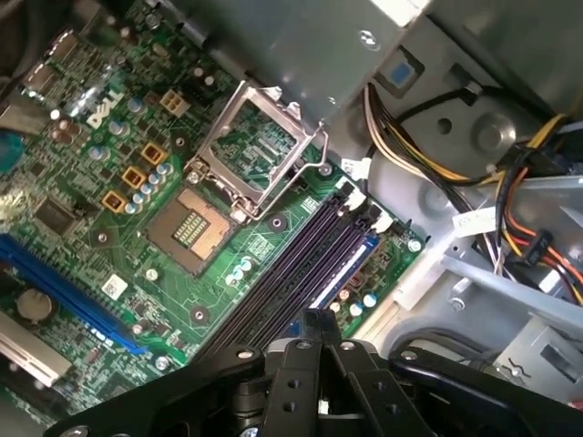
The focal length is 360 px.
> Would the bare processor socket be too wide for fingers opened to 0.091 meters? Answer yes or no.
no
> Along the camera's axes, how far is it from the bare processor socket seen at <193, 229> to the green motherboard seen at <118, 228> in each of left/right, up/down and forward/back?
left 0.045 meters, then up 0.001 meters, then back 0.001 meters
